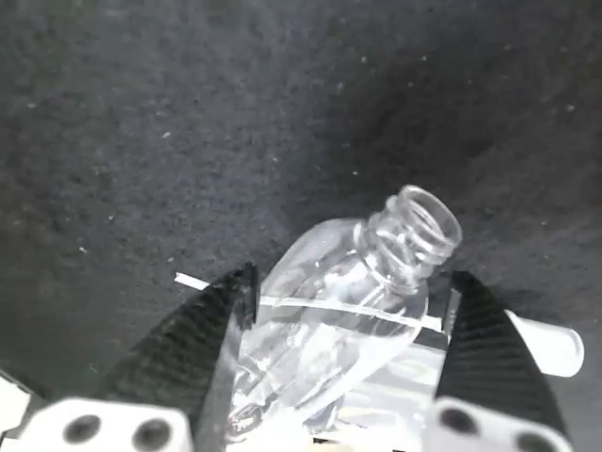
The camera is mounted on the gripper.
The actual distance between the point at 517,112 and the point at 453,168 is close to 0.8 inches.
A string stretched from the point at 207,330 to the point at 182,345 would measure 0.3 inches.
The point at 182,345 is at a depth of 3.8 inches.
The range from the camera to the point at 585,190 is 4.5 inches.
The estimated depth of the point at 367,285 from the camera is 4.7 inches.
